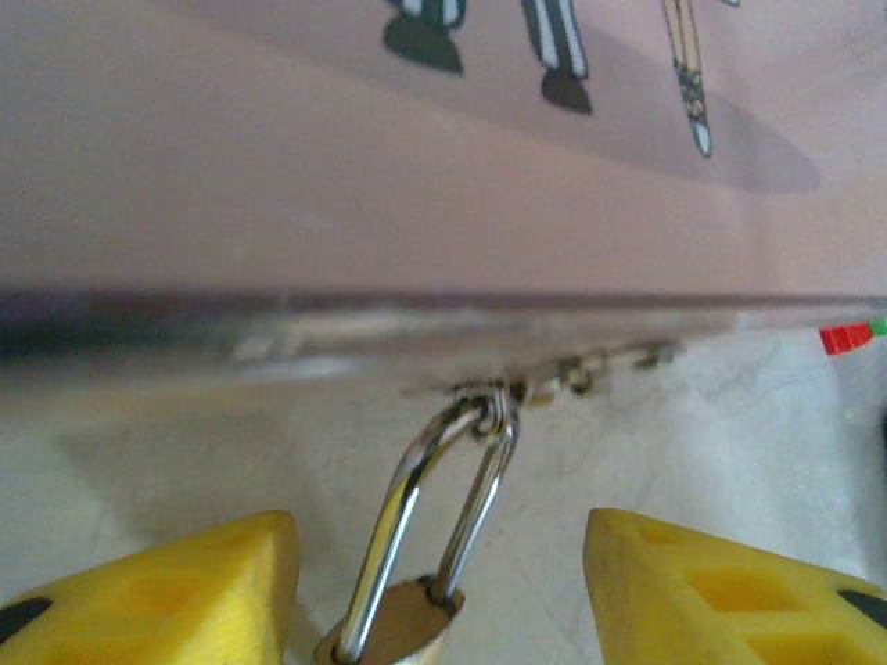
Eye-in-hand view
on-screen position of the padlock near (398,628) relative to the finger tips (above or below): below
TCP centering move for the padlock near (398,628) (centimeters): left by 0.7; down by 1.1
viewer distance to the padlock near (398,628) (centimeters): 8.9
